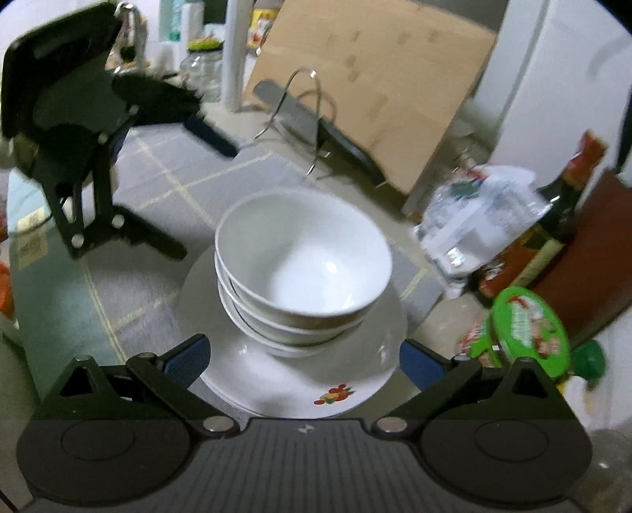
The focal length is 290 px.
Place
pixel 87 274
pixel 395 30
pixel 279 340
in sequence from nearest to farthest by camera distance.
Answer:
pixel 279 340 → pixel 87 274 → pixel 395 30

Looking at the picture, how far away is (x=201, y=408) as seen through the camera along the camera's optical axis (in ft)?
0.20

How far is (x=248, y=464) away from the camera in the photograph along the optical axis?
0.142 ft

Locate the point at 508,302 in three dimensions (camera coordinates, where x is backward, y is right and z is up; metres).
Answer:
(-0.219, 0.183, -0.029)

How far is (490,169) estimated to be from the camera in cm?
29.7

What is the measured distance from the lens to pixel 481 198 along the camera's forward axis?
26.4 centimetres

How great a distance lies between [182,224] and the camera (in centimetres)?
31.0

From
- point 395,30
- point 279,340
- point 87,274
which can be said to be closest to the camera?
point 279,340

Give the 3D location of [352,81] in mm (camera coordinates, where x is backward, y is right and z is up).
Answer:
(-332, 62, 254)

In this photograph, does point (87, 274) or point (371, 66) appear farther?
point (371, 66)

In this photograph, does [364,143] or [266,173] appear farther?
[266,173]

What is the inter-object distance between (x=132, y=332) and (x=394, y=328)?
0.22 metres

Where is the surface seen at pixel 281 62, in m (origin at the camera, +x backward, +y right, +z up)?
(-0.386, -0.040, 0.336)

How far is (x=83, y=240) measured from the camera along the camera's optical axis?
12.5cm

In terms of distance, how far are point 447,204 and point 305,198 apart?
0.638ft

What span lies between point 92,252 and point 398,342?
31.7cm

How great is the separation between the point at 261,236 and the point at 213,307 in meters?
0.07

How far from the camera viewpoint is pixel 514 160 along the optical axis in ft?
0.97

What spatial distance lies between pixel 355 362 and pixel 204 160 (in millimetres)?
354

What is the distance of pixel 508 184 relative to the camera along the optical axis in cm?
23.2

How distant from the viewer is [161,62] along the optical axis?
2.457 feet

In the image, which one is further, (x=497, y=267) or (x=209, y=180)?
(x=209, y=180)

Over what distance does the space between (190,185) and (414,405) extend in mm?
372
